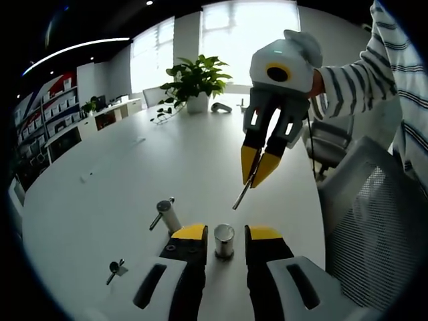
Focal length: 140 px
Quick one: the surface at (161, 58) or the surface at (200, 82), which is farther out from the camera?
Answer: the surface at (161, 58)
The bare metal pin at (224, 241) closer than the surface at (265, 170)?
Answer: yep
ok so the surface at (173, 121) and the surface at (322, 206), which one is further away from the camera in this shot
Answer: the surface at (173, 121)
distance from camera to the surface at (262, 123)? (Unit: cm)
Answer: 16.8cm
Check whether the distance from the camera to the surface at (182, 173) is below 70cm.
Answer: yep
How far off is the bare metal pin at (224, 241) from the surface at (322, 206)? (Unit: cm)
Answer: 23.7cm
